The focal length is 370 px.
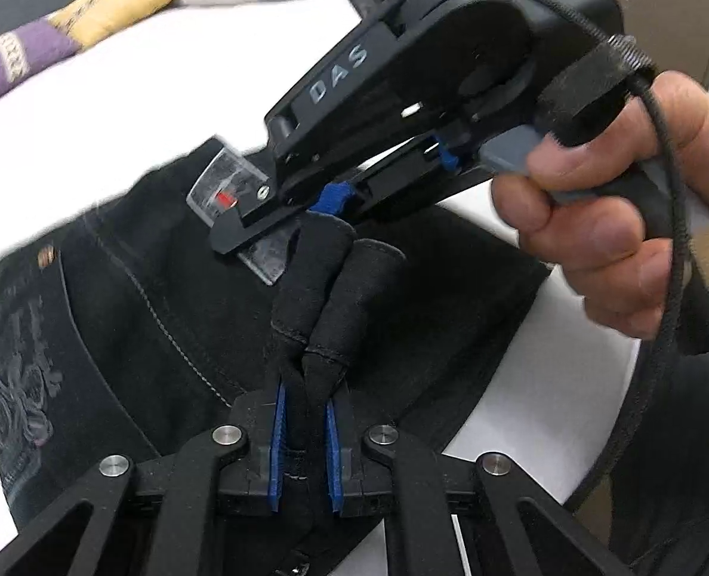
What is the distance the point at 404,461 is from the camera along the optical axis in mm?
68

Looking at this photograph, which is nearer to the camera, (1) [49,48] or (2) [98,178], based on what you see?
(2) [98,178]

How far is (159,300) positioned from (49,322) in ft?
0.19

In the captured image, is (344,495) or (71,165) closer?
(344,495)

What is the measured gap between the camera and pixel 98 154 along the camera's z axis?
1.163ft

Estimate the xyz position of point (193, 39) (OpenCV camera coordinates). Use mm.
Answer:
(-338, -554, 622)

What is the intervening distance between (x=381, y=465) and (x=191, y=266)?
146 millimetres

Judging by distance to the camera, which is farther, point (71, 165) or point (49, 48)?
point (49, 48)

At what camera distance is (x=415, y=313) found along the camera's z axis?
0.590 ft

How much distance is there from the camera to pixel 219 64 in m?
0.51

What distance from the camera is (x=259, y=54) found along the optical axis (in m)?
0.54

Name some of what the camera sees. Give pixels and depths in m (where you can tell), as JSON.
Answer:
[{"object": "black jeans", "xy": [124, 314]}, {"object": "white bed", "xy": [148, 82], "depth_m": 0.483}]

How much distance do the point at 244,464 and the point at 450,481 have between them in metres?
0.04

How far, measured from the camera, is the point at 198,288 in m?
0.16

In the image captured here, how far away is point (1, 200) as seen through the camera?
0.30 m

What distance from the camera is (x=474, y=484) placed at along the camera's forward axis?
67mm

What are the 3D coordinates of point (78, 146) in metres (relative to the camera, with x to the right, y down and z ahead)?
(-0.369, -0.193, 0.369)

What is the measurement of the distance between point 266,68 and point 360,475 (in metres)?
0.59
